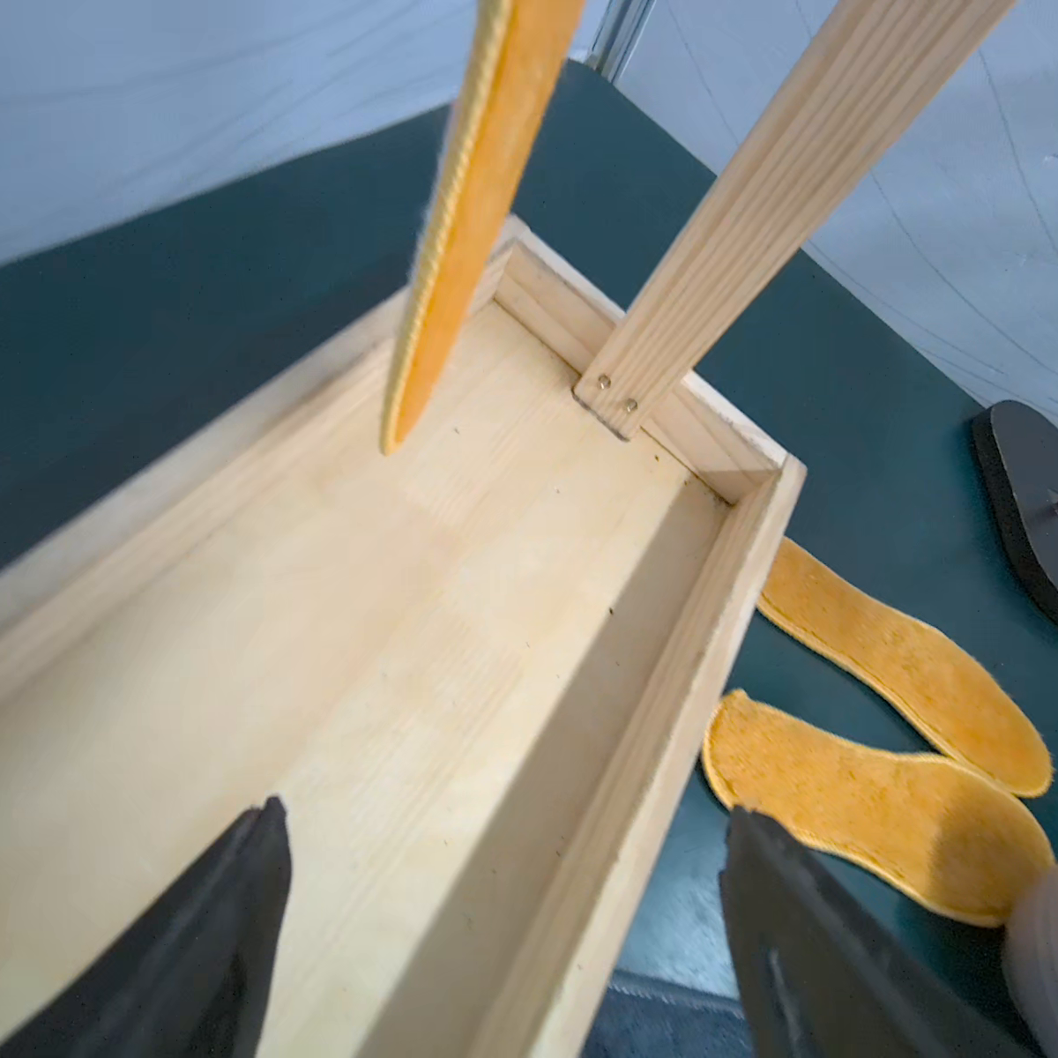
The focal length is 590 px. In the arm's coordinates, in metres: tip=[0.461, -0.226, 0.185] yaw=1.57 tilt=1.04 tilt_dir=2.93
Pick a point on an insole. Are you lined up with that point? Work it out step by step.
Insole: at (903, 813)
Going straight down, the gripper lands at: (365, 871)
Offset right in the picture ≈ 0.286 m
Offset up in the picture ≈ 0.027 m
Picture right, in the arm's axes = (cos(yaw), sin(yaw)) = (cos(1.57), sin(1.57)) = (0.001, 1.000)
Picture up, in the arm's axes = (-sin(yaw), cos(yaw)) = (-1.000, 0.001)
Move = offset right × picture right + offset up × picture up = 0.286 × (0.001, 1.000) + 0.027 × (-1.000, 0.001) = (-0.027, 0.286) m
Goal = tip + move = (0.461, -0.226) + (-0.027, 0.286) = (0.434, 0.060) m
Length of the move = √((-0.027)² + 0.286²) = 0.287 m
Lined up (within 0.02 m)? 0.287 ≥ 0.02, so no
